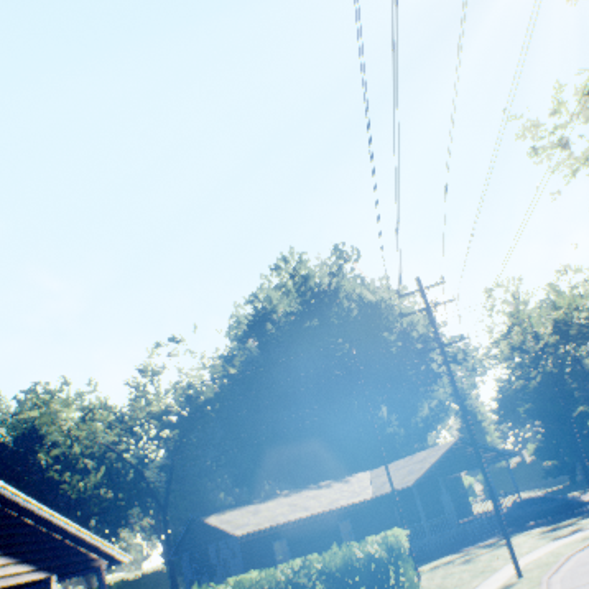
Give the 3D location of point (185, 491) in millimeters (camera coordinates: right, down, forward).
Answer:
(-14868, 27638, 72827)

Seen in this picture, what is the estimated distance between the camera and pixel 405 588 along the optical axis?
17.4 metres

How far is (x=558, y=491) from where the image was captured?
49953 millimetres

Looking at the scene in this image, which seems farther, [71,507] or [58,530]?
[71,507]

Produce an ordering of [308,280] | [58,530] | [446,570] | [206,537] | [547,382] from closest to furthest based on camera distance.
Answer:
[58,530] → [446,570] → [206,537] → [547,382] → [308,280]

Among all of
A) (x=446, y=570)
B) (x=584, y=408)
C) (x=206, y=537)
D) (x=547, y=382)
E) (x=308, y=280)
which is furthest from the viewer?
(x=584, y=408)

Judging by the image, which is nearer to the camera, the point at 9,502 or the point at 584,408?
the point at 9,502

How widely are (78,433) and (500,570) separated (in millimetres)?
42337

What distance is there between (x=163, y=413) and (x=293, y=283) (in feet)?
59.6

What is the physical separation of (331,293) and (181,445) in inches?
891

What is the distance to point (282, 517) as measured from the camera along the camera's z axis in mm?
31364

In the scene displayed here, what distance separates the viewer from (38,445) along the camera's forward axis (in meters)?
65.5

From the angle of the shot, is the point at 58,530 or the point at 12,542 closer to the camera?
the point at 12,542

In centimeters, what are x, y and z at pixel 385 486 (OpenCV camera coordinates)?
(638, 1332, 3454)

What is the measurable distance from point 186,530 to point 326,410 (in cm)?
1736

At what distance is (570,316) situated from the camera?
43.0 m

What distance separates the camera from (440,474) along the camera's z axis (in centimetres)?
3316

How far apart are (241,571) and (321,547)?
542 cm

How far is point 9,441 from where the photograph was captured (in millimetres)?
62176

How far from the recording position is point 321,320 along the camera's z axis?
52.8m

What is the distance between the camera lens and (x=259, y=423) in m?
51.6

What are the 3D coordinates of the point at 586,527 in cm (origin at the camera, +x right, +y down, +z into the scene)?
(1397, 1112, 2247)

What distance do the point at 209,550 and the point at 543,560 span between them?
22255 mm
